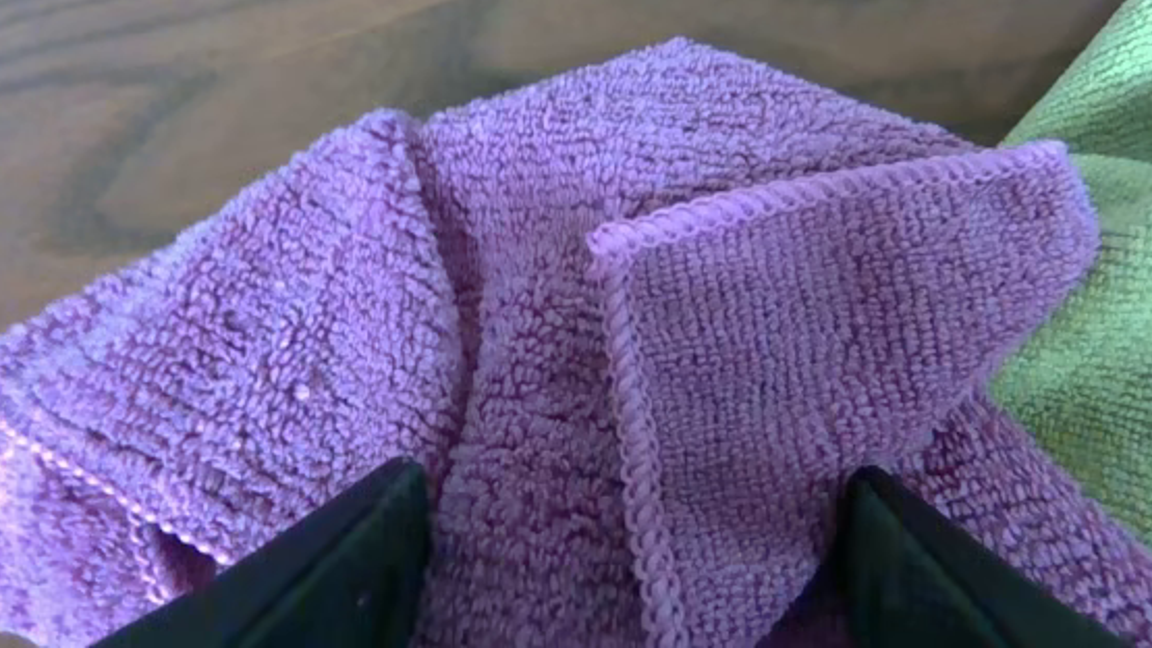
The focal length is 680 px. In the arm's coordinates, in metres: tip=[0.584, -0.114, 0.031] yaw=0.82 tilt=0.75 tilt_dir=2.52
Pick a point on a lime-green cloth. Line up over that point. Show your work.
Lime-green cloth: at (1150, 387)
Where the gripper would land: (629, 518)
Error right in the picture ~ 0.072 m
Error up in the picture ~ 0.018 m
Picture right, in the arm's axes = (cos(yaw), sin(yaw)) = (cos(0.82), sin(0.82)) = (0.682, 0.731)
Picture up, in the arm's axes = (-sin(yaw), cos(yaw)) = (-0.731, 0.682)
Move = error right * picture right + error up * picture up = 0.072 * (0.682, 0.731) + 0.018 * (-0.731, 0.682) = (0.036, 0.065) m
Target = tip + move = (0.584, -0.114) + (0.036, 0.065) = (0.620, -0.049) m
Length of the move = sqrt(0.036**2 + 0.065**2) = 0.074 m
Lined up to begin with (within 0.02 m)? 0.074 >= 0.02, so no
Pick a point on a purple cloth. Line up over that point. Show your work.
Purple cloth: at (829, 256)
Where the gripper would land: (629, 518)
Error right in the picture ~ 0.028 m
Error up in the picture ~ 0.033 m
Picture right, in the arm's axes = (cos(yaw), sin(yaw)) = (cos(0.82), sin(0.82)) = (0.682, 0.731)
Picture up, in the arm's axes = (-sin(yaw), cos(yaw)) = (-0.731, 0.682)
Move = error right * picture right + error up * picture up = 0.028 * (0.682, 0.731) + 0.033 * (-0.731, 0.682) = (-0.005, 0.043) m
Target = tip + move = (0.584, -0.114) + (-0.005, 0.043) = (0.579, -0.071) m
Length of the move = sqrt((-0.005)**2 + 0.043**2) = 0.043 m
Lined up to begin with (within 0.02 m)? 0.043 >= 0.02, so no
